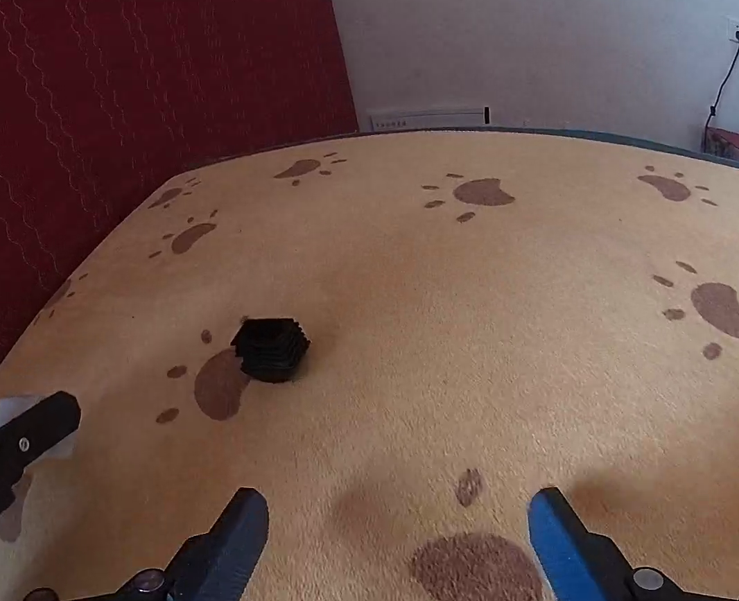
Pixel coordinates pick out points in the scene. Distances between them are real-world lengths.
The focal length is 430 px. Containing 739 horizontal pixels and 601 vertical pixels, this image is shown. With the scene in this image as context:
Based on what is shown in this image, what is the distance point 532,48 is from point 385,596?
149.6 centimetres

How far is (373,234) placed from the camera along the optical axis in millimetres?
257

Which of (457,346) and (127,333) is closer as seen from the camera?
(457,346)

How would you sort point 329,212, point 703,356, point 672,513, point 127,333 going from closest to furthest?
1. point 672,513
2. point 703,356
3. point 127,333
4. point 329,212

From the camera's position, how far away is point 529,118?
1313 millimetres

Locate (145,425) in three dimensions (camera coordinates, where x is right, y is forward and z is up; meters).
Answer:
(-0.109, 0.179, -0.055)

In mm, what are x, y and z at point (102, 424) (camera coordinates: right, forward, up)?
(-142, 186, -58)

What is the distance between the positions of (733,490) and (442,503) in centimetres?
11.0

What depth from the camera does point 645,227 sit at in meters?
0.220

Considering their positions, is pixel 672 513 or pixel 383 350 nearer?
pixel 672 513

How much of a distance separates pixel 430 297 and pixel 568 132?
0.283 m

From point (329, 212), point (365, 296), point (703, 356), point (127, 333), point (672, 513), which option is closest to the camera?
point (672, 513)

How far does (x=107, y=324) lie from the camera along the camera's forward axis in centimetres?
25.8

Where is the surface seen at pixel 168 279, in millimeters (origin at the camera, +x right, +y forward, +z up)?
(-141, 279, 20)

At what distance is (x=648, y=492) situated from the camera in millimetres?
110

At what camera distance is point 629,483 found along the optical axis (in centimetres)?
11.4

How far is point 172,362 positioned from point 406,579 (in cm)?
16.2

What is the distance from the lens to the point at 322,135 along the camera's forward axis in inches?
44.47

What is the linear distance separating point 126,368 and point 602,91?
1.510 meters

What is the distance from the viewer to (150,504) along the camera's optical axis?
145mm

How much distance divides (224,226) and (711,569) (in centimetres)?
35.4

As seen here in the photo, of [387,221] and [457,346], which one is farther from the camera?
[387,221]

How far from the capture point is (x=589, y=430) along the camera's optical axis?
0.439ft
